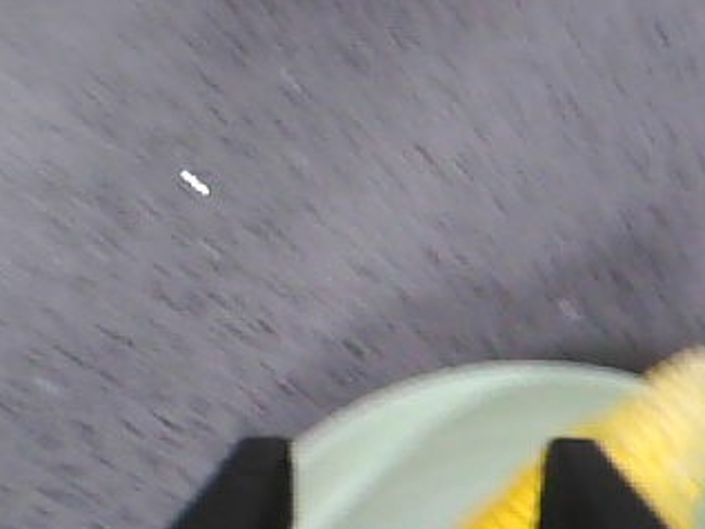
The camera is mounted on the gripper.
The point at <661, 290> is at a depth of 275 mm.
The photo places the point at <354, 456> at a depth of 261 mm.
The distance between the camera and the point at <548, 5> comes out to 307 mm.
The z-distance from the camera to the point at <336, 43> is 322 mm.
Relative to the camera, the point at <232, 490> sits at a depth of 103 mm.
